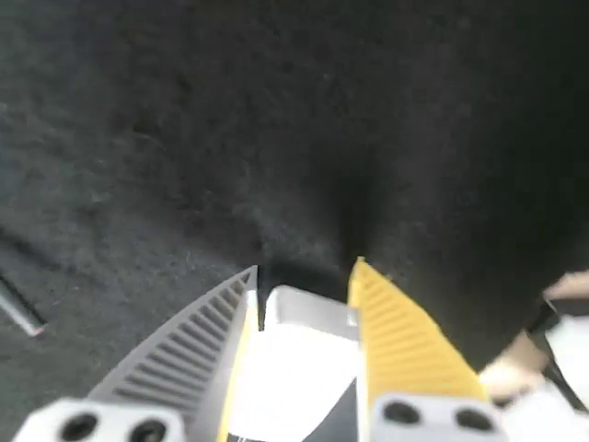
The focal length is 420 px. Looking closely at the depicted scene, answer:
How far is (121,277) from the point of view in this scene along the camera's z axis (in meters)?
0.13

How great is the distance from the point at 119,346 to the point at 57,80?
8.8 centimetres

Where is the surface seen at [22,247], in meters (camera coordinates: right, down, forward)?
(-0.078, 0.010, 0.126)

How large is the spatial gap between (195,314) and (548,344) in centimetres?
12.1

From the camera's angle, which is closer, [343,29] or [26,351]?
[343,29]

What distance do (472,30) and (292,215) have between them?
0.07 metres

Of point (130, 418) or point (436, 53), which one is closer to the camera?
point (130, 418)

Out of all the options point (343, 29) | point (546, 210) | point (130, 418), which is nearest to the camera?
point (130, 418)

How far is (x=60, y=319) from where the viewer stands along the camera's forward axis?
0.14 m

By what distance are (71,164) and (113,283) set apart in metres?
0.04

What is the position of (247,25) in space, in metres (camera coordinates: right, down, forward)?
(-0.009, -0.045, 0.101)

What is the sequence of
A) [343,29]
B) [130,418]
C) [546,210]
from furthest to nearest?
[546,210] → [343,29] → [130,418]

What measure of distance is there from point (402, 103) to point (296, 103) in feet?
0.09

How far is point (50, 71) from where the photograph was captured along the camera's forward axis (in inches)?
4.08

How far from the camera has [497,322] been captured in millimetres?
145

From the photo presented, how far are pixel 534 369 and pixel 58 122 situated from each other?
0.18 m

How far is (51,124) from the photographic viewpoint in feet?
0.36

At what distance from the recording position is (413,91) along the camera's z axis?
10.9 centimetres

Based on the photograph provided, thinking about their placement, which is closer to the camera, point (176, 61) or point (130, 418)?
point (130, 418)

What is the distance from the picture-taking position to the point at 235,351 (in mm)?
98

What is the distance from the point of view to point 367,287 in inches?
4.39

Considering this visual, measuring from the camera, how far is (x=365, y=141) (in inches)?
4.49

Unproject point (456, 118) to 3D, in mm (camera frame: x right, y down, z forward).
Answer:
(46, -26, 112)
